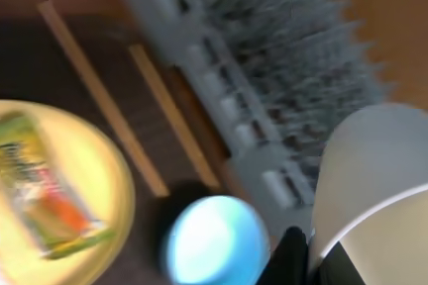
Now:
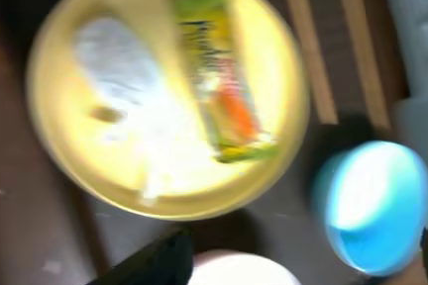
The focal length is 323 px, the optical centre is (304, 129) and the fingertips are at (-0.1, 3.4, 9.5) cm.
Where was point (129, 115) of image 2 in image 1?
out of view
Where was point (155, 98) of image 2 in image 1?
out of view
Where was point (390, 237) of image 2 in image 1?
[241, 277]
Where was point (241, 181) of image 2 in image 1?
[78, 271]
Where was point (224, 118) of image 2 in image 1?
[49, 219]
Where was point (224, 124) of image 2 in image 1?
[50, 225]
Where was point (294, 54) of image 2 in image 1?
[112, 149]
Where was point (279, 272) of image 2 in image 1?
out of view
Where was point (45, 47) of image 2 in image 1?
out of view
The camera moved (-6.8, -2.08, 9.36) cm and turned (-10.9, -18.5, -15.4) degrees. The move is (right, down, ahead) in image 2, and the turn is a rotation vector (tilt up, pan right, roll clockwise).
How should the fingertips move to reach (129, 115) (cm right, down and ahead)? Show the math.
Same point in image 1: out of view, so can't triangulate
Depth by eye ~ 22.7 cm
Right of the camera = (x - centre x) * depth / focal length = (129 - 304) * 22.7 / 323 = -12.3 cm
Down from the camera = (y - centre y) * depth / focal length = (115 - 129) * 22.7 / 323 = -1.0 cm
From the fingertips = (right, down, depth) - fingertips = (-12.3, -1.0, 22.7) - (-0.1, 3.4, 9.5) = (-12.2, -4.4, 13.2) cm
Between the fingers? no
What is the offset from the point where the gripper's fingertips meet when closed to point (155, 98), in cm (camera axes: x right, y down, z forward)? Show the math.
Same point in image 1: out of view, so can't triangulate
Depth by eye ~ 23.3 cm
Right of the camera ~ -10.9 cm
Down from the camera ~ -2.2 cm
From the fingertips = (right, down, depth) - fingertips = (-10.9, -2.2, 23.3) - (-0.1, 3.4, 9.5) = (-10.8, -5.6, 13.8) cm
Between the fingers? no
